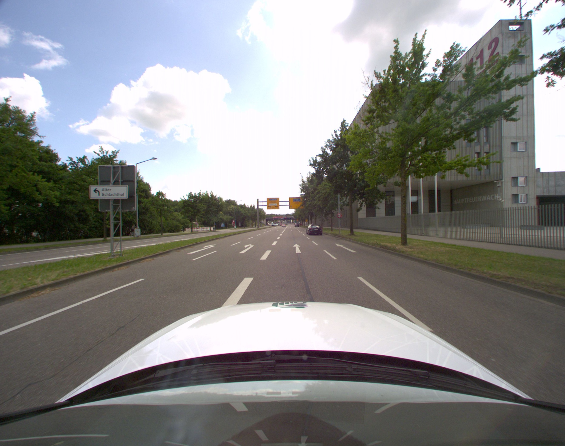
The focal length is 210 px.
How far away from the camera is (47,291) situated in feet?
15.3

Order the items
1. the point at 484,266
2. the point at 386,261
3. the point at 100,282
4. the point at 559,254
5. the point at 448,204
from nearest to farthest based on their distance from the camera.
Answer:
the point at 100,282, the point at 484,266, the point at 386,261, the point at 559,254, the point at 448,204

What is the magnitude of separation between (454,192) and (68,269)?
51549mm

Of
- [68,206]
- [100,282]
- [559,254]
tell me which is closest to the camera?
[100,282]

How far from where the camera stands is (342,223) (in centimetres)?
5269

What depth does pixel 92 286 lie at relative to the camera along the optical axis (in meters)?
5.17

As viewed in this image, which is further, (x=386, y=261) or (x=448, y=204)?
(x=448, y=204)

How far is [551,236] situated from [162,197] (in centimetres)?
3988

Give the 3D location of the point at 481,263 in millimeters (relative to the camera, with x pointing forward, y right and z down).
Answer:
(6615, 6114, 1298)

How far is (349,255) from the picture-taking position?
972 centimetres

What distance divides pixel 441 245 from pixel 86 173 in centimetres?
3089

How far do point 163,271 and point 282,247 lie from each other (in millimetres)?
7527

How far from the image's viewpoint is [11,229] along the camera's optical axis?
24109mm

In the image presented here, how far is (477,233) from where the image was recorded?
1481cm

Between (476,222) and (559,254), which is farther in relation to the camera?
(476,222)

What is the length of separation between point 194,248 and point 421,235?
20334 millimetres

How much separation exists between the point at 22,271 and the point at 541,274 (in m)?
14.3

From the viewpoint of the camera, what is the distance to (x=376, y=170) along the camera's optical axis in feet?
47.6

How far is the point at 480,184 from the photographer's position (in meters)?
34.6

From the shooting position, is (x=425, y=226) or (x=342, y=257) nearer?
(x=342, y=257)

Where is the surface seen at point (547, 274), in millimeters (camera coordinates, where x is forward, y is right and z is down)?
(5540, 6849, 1363)

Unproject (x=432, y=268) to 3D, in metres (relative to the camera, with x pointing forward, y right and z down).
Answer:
(6.87, 4.76, 1.51)

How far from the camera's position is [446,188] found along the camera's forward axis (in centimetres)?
4008
